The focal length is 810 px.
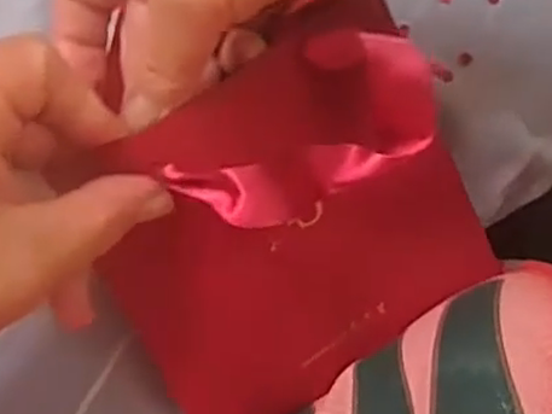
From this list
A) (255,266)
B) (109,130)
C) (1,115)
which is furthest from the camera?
(255,266)

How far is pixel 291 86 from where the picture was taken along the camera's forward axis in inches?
10.47

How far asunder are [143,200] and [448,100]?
0.477ft

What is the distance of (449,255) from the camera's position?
323 millimetres

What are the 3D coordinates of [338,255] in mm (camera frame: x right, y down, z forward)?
(24, 18, 307)

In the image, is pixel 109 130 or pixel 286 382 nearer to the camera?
pixel 109 130

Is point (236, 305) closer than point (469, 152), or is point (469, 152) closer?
point (236, 305)

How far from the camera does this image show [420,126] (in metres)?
0.271

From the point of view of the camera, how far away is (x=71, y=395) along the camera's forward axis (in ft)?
1.059

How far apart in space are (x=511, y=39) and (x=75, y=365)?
222mm

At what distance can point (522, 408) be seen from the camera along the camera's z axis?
25.0 cm

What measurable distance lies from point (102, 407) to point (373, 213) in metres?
0.133

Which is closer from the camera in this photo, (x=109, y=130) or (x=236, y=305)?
(x=109, y=130)

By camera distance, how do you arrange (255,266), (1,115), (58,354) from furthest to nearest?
(58,354), (255,266), (1,115)

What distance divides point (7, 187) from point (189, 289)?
85 mm

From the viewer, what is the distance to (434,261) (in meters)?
0.323

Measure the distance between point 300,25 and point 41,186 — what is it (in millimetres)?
101

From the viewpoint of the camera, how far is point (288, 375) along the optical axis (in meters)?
0.311

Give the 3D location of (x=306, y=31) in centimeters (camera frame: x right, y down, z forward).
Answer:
(1.0, -5.9, 27.6)

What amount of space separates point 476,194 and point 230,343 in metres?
0.120

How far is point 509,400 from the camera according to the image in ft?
0.840

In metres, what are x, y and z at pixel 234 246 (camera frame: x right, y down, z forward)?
(-0.015, 0.014, 0.288)

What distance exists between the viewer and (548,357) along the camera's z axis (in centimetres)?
25.6
